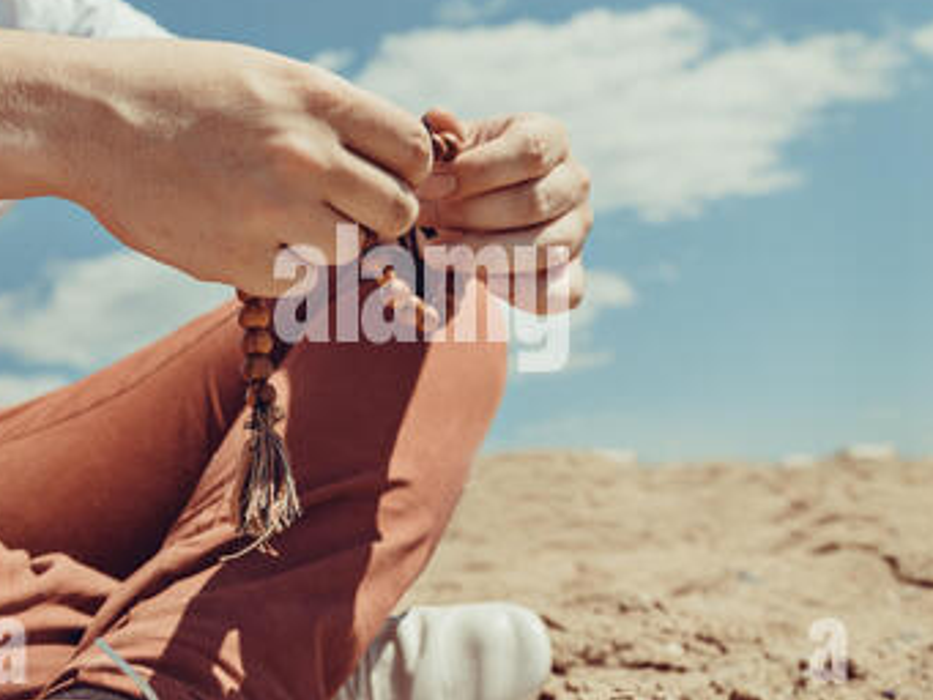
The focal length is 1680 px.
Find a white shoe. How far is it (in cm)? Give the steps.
Location: (452, 663)
Endpoints: (340, 687), (548, 646)
Apparent span = √((548 - 340)² + (687 - 646)²) = 212 px
Actual span ≈ 11.0 cm
Distance = focal length · actual span / apparent span = 1680 · 11.0 / 212 = 87.2 cm
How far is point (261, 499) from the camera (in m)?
0.73
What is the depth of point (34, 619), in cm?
74.5
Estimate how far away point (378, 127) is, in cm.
67.2
